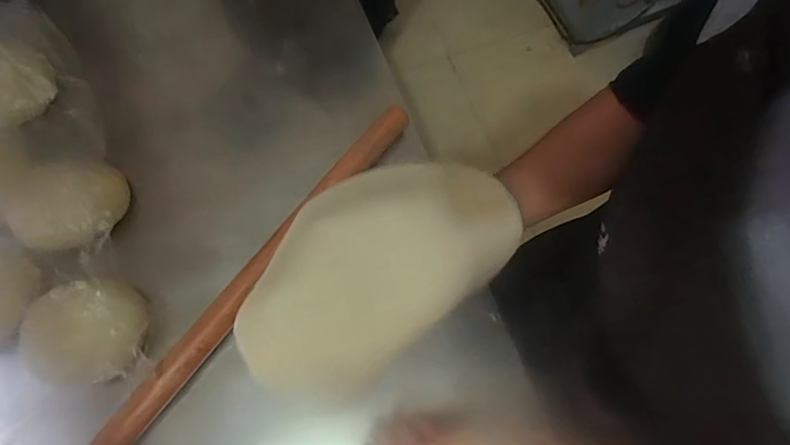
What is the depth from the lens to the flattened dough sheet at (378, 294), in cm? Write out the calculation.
Opposite edges: (251, 375), (487, 172)
Real size parallel to the image plane ≈ 26.2 cm
Size in the image = √((487 - 251)² + (375 - 172)²) = 311 px
Focal length ≈ 500 px
Depth = focal length · real size / size in the image = 500 · 26.2 / 311 = 42.1 cm
